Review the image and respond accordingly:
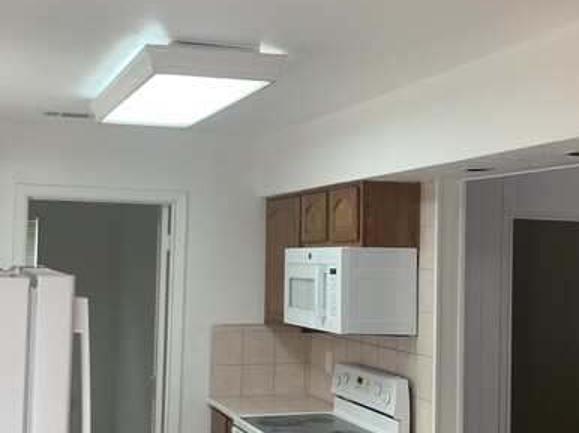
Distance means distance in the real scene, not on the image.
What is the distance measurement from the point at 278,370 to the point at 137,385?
2438 mm

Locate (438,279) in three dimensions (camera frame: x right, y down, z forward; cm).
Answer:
(64, 27, 389)

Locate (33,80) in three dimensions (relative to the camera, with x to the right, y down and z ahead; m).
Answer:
(-1.01, -0.54, 3.71)

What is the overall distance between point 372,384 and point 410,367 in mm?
230

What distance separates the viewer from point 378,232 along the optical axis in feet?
13.2

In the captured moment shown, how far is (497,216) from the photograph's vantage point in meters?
5.13

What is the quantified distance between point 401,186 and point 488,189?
1193mm

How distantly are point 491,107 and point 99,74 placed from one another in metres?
1.51

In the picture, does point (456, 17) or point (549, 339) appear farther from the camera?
point (549, 339)

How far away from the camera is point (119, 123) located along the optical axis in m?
4.47

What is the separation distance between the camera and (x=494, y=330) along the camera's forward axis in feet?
16.7

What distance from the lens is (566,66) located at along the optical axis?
258 cm

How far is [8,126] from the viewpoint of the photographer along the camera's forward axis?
15.9 ft

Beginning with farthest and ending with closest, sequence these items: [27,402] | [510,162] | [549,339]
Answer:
[549,339]
[510,162]
[27,402]

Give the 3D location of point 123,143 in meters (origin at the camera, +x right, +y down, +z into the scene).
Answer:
(-0.89, -0.39, 5.00)

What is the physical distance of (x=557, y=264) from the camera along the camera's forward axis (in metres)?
6.69

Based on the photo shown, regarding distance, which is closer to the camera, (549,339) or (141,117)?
(141,117)

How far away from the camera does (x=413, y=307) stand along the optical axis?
3.99 meters

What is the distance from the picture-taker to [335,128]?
4.20 metres

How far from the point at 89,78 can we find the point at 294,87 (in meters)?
0.80

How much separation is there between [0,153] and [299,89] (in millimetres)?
1941

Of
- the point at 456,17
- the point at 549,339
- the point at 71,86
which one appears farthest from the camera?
the point at 549,339

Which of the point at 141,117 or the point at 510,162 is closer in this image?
the point at 510,162
